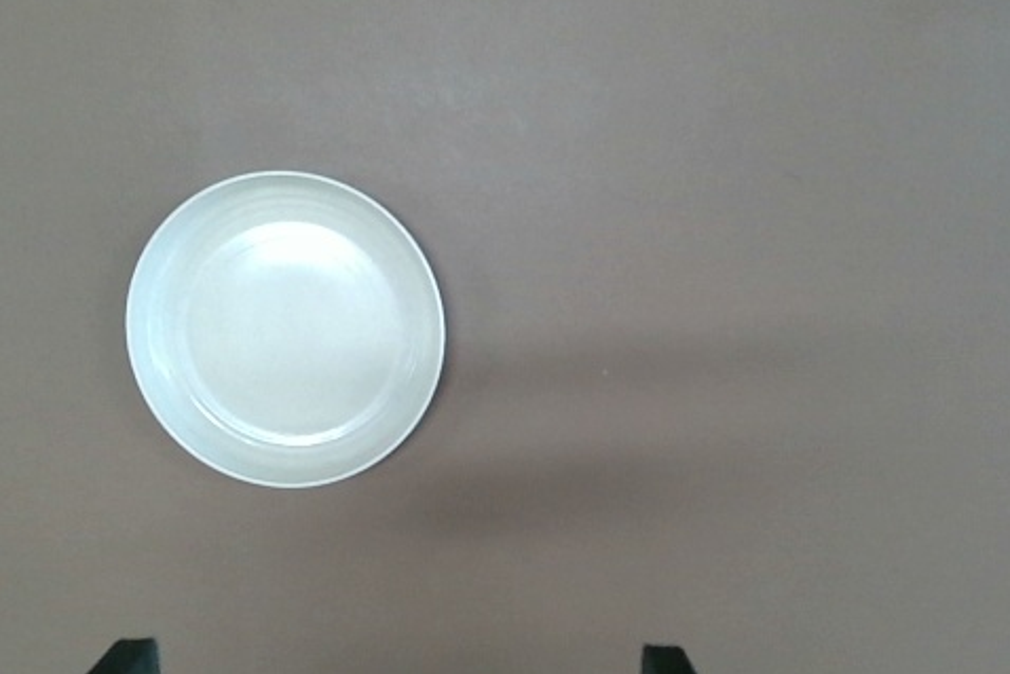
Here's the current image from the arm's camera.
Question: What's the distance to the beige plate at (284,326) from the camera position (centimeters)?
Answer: 52.7 centimeters.

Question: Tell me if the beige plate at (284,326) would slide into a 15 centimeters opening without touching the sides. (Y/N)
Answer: N.

